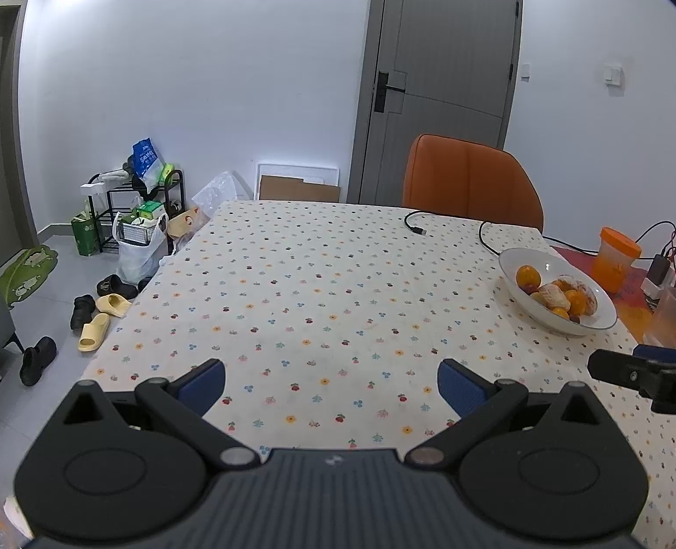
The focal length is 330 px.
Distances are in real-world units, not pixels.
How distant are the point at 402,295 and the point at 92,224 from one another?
211.0 centimetres

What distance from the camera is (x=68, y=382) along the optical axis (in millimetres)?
943

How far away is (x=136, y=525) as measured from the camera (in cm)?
3.3

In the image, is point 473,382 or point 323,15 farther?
point 323,15

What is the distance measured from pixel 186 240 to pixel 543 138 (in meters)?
1.955

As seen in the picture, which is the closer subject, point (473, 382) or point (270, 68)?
point (473, 382)

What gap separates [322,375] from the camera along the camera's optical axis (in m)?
0.268

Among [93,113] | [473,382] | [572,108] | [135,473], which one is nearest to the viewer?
[135,473]

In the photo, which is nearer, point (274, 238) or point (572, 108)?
point (274, 238)

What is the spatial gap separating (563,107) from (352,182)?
1.219m

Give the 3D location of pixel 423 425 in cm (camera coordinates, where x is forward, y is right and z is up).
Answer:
(23.0, 6.8, -11.8)

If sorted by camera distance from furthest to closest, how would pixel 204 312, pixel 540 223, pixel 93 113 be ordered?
1. pixel 93 113
2. pixel 540 223
3. pixel 204 312

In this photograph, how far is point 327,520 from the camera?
4.1 centimetres

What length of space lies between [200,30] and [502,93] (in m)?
1.749

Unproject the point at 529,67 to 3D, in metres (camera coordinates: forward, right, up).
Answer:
(1.268, 1.046, 1.140)

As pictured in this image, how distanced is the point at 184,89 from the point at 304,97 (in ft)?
2.288

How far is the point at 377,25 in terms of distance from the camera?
1334 millimetres

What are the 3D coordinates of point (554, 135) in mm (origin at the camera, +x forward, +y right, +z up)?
(1171, 1017, 662)

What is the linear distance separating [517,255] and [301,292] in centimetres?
33.9

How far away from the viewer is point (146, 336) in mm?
275

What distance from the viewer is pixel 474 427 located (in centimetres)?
6.9

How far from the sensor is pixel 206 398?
4.49 inches

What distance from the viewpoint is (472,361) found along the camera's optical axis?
0.296 metres
